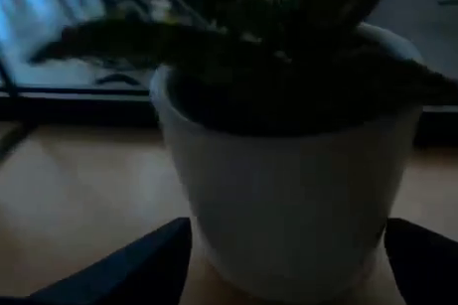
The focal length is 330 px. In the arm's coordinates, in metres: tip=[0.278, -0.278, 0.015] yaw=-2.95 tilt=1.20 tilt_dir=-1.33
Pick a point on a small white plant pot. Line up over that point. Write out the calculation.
Small white plant pot: at (287, 183)
Going straight down, the gripper lands at: (285, 228)
Offset right in the image: about 0.001 m
Offset up in the image: about -0.015 m (measured in the arm's xy plane; from this camera angle, the point appears above the landing spot)
Image right, in the arm's axes = (cos(yaw), sin(yaw)) = (cos(-2.95), sin(-2.95)) = (-0.982, -0.190)
Image up, in the arm's axes = (-sin(yaw), cos(yaw)) = (0.190, -0.982)
Move = offset right * image right + offset up * image up = 0.001 * (-0.982, -0.190) + (-0.015) * (0.190, -0.982) = (-0.004, 0.015) m
Goal = tip + move = (0.278, -0.278) + (-0.004, 0.015) = (0.274, -0.263) m
Length of the move = sqrt((-0.004)^2 + 0.015^2) = 0.016 m
Lined up before the move (within 0.02 m)? 0.016 < 0.02, so yes
